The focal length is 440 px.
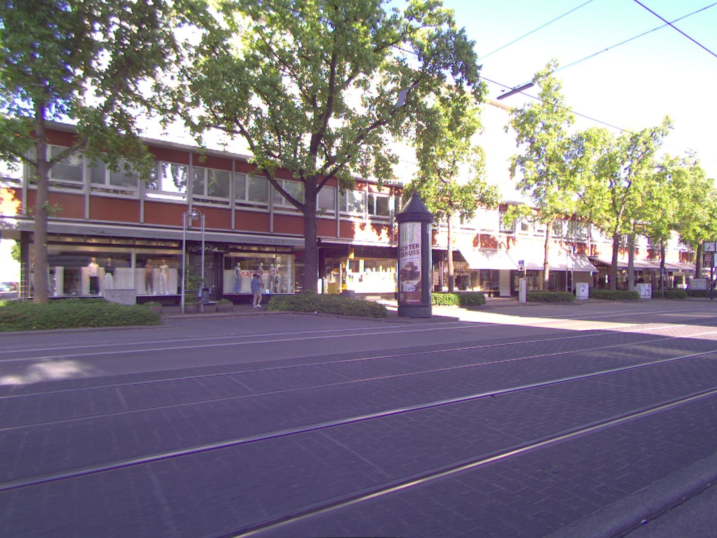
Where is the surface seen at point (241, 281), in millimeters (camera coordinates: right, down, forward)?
(-7289, 768, 27597)

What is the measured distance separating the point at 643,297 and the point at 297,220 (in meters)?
30.8

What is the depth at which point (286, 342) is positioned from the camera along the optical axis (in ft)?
35.6

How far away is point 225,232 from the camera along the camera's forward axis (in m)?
24.1

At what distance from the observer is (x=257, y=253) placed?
27898 millimetres

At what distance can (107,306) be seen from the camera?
1468 centimetres

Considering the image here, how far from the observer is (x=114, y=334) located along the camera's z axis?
12410 millimetres

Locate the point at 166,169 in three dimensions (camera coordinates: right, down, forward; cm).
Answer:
(-967, -484, 2240)

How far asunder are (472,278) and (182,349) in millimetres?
32111

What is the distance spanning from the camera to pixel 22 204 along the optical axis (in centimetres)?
1883

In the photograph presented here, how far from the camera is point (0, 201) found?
18.4 metres

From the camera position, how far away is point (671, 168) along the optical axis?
1475 inches

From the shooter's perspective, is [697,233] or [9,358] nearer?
[9,358]

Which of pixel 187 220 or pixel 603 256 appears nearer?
pixel 187 220

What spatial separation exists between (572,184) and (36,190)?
109ft

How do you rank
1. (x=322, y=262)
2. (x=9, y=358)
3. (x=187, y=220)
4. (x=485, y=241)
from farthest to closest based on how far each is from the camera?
(x=485, y=241) → (x=322, y=262) → (x=187, y=220) → (x=9, y=358)

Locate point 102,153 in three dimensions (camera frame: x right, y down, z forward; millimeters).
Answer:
(-9832, -4264, 17045)

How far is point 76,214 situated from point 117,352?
13696 mm

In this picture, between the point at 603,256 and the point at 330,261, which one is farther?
the point at 603,256

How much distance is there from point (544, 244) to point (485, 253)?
445 cm

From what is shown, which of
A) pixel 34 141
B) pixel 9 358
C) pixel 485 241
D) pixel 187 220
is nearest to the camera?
pixel 9 358

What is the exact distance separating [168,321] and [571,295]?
94.7 feet

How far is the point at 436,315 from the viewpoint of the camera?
1884 cm
